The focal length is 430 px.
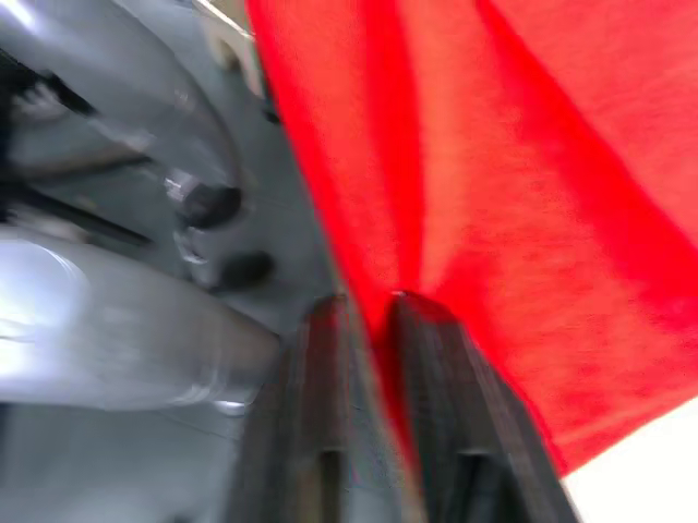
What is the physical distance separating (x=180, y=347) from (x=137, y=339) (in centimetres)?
3.8

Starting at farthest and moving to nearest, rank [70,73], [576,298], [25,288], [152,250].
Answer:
[152,250]
[70,73]
[25,288]
[576,298]

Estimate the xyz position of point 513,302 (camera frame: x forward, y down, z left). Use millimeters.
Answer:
(101, 10, -39)

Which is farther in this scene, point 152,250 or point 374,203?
point 152,250

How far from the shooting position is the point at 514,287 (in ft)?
0.334

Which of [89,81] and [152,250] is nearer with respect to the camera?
[89,81]

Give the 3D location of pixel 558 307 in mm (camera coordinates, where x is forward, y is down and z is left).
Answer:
(100, 12, -49)

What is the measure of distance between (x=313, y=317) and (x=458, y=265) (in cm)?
4.0

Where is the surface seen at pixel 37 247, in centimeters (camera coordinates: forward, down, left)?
(22.8, -0.6, 16.9)

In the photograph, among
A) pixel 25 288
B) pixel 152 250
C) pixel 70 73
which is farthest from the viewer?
pixel 152 250

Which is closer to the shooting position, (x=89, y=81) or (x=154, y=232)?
(x=89, y=81)

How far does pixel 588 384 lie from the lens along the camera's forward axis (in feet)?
0.317

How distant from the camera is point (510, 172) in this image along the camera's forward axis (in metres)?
0.108

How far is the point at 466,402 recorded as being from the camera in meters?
0.067

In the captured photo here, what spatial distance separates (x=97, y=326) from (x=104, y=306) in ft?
0.038

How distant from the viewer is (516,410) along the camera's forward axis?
6.8 cm

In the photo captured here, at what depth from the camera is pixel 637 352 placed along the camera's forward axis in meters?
0.099

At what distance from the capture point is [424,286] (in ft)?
0.339

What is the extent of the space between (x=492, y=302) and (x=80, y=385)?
23.9 cm

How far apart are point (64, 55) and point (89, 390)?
290 millimetres

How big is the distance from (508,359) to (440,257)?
2.9 centimetres

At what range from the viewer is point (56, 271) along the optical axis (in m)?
0.228

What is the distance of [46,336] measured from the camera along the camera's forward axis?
8.51 inches
